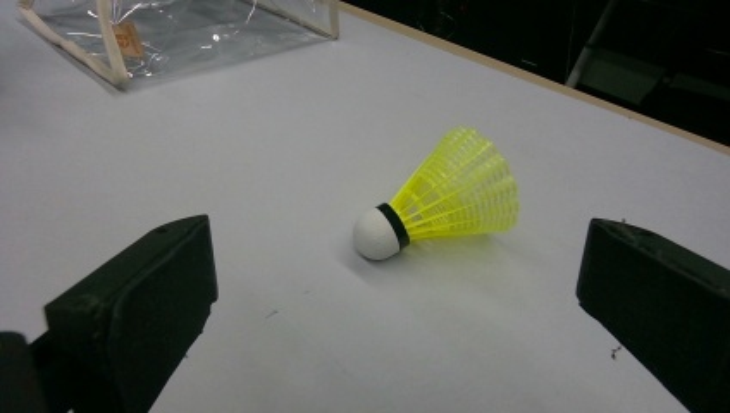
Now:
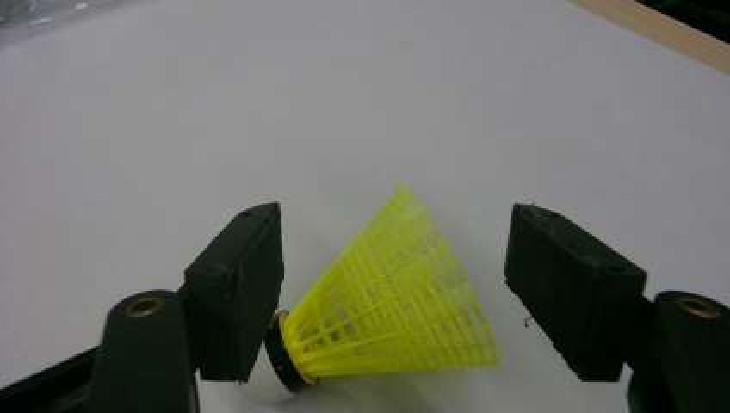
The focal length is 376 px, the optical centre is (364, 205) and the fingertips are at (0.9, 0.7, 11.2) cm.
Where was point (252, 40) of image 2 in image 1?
[312, 89]
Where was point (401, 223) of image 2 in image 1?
[465, 145]
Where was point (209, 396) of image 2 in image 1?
[327, 259]
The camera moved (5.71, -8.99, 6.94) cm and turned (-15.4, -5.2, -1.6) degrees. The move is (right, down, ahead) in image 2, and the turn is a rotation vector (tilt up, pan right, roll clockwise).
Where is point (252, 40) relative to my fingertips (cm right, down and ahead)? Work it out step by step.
Match in image 1: (312, 89)
Lens distortion: small
With the camera's turn undone = (312, 89) rotated by (15.4, 5.2, 1.6) degrees = (347, -34)
Parallax in x = 347 - 252 = 95 px
Pixels from centre = 347 - 364 = -17 px
Depth = (focal length * move right - pixels from centre * move ahead) / parallax = (376 * 5.71 - (-17) * 6.94) / 95 = (2146.96 - (-117.98)) / 95 = 2264.94 / 95 = 23.8 cm
Right of the camera = (x - centre x) * depth / focal length = (252 - 364) * 23.8 / 376 = -7.1 cm
Down from the camera = (y - centre y) * depth / focal length = (40 - 205) * 23.8 / 376 = -10.4 cm
Offset = (right, down, depth) - fingertips = (-7.1, -10.4, 23.8) - (0.9, 0.7, 11.2) = (-8.0, -11.1, 12.6) cm
Would the fingertips close on that exact spot? no
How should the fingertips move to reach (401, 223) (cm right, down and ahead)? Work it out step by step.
Match in image 1: (465, 145)
Lens distortion: small
With the camera's turn undone = (465, 145) rotated by (15.4, 5.2, 1.6) degrees = (517, 34)
Parallax in y = 34 - 223 = -189 px
Pixels from centre = 34 - 205 = -171 px
Depth = (focal length * move down - pixels from centre * move ahead) / parallax = (376 * (-8.99) - (-171) * 6.94) / (-189) = (-3380.24 - (-1186.74)) / (-189) = -2193.5 / (-189) = 11.6 cm
Right of the camera = (x - centre x) * depth / focal length = (401 - 364) * 11.6 / 376 = 1.1 cm
Down from the camera = (y - centre y) * depth / focal length = (223 - 205) * 11.6 / 376 = 0.6 cm
Offset = (right, down, depth) - fingertips = (1.1, 0.6, 11.6) - (0.9, 0.7, 11.2) = (0.2, -0.1, 0.4) cm
Would the fingertips close on that exact spot? yes
